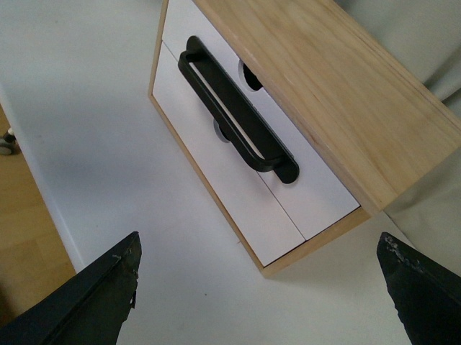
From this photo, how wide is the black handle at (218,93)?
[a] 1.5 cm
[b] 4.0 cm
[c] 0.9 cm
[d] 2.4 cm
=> b
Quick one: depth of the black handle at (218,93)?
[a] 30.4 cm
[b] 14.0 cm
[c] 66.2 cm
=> a
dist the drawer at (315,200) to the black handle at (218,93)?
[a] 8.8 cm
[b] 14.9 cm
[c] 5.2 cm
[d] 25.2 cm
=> b
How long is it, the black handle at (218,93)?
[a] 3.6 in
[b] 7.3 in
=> b
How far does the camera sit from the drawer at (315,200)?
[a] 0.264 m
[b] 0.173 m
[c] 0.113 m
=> a
